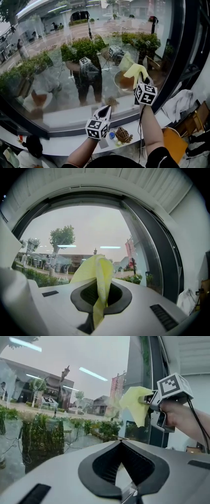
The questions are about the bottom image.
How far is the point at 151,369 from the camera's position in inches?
22.97

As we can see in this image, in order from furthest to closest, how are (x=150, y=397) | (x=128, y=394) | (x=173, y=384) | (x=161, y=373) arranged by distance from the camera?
(x=161, y=373) → (x=128, y=394) → (x=150, y=397) → (x=173, y=384)

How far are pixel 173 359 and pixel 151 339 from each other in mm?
937

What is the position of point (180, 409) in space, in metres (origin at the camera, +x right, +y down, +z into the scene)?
(0.200, -0.019, 0.139)

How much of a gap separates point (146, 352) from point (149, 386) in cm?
50.0

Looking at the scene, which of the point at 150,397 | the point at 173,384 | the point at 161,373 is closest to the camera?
the point at 173,384

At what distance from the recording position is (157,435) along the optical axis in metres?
0.59

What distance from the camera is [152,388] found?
1.969 ft

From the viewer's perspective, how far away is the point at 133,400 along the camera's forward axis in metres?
0.31

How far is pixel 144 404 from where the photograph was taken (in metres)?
0.28

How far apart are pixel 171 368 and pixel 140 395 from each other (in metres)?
1.76

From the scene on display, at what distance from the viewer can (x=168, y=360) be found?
0.92 meters

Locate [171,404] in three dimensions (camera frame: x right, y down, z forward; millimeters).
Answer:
(185, -35, 157)

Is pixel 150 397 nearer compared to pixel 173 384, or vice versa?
pixel 173 384

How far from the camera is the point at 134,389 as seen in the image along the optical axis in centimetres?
30.4

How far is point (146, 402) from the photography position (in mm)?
253

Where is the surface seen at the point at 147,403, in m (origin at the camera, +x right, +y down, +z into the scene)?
(0.161, -0.059, 0.249)

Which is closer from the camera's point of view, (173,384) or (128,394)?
(173,384)

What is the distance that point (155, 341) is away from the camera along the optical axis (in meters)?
0.50

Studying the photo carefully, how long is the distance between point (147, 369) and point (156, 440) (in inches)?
29.91

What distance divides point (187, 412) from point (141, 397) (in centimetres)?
18.2

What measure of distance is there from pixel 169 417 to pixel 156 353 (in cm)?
92.3
